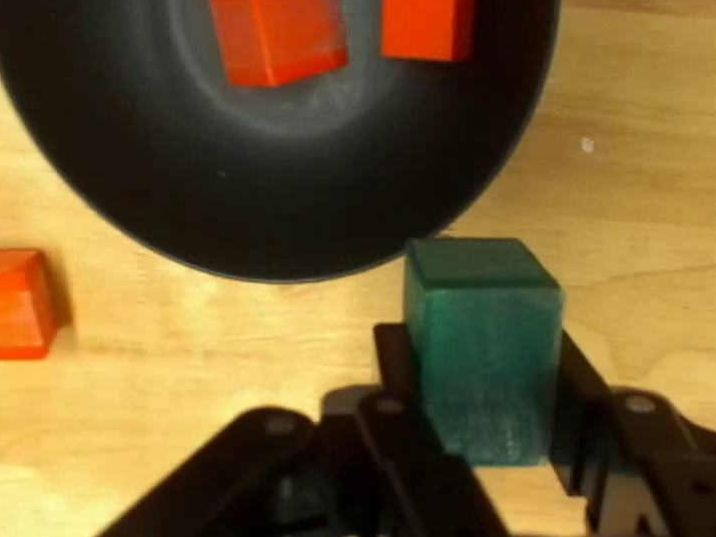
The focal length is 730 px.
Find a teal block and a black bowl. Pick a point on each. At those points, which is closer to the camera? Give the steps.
Teal block: pixel (487, 355), depth ≈ 14.2 cm
Black bowl: pixel (276, 195), depth ≈ 28.3 cm
Comparison: 14.2 < 28.3
Closer: teal block
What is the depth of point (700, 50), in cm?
26.6
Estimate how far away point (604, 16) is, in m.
0.265
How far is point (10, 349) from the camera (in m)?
0.307
